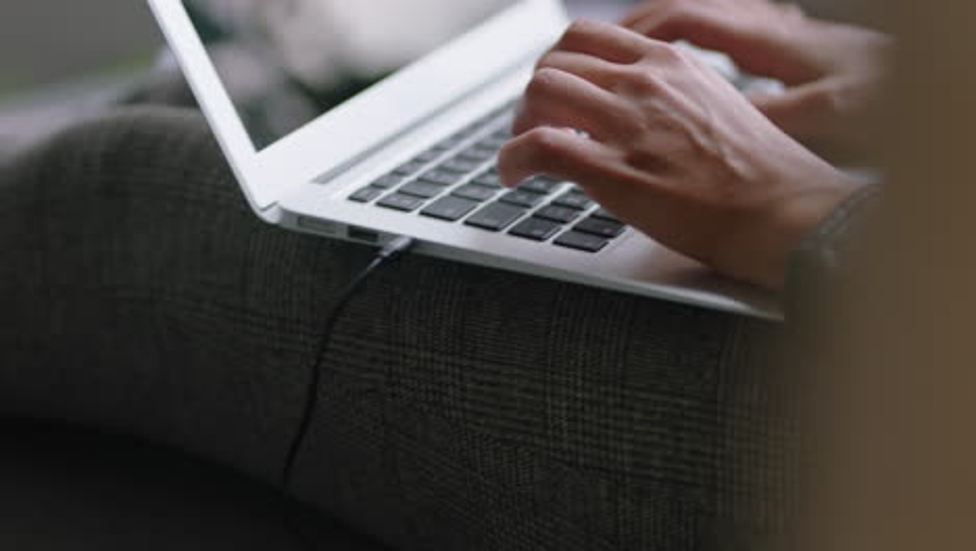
Planning a pinch grasp on the black cable located at (x=326, y=341): how wide is it? [centimetres] 0.4 cm
Length of the laptop key located at (x=449, y=207)? [centimetres] 2.1 cm
What's the camera depth reading for the laptop keyboard located at (x=484, y=197)? [centimetres] 69.1 cm
